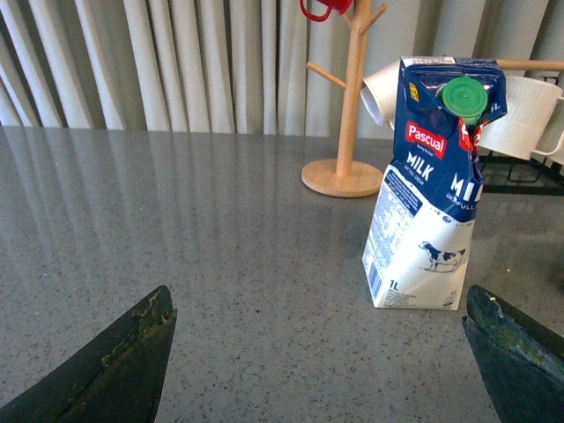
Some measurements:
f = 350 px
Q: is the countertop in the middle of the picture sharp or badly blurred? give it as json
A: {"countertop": "sharp"}
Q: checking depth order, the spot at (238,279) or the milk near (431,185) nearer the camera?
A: the milk near (431,185)
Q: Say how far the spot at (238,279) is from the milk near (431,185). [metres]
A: 0.188 m
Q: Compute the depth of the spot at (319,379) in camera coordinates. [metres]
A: 0.243 m
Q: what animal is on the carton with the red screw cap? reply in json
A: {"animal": "cow", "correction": "the cap is green, not red"}
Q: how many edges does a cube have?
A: a cube has twelve edges.
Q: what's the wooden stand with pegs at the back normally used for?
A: it's normally used for hanging mugs or cups.
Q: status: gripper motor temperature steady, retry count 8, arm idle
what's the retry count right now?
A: 8 retries
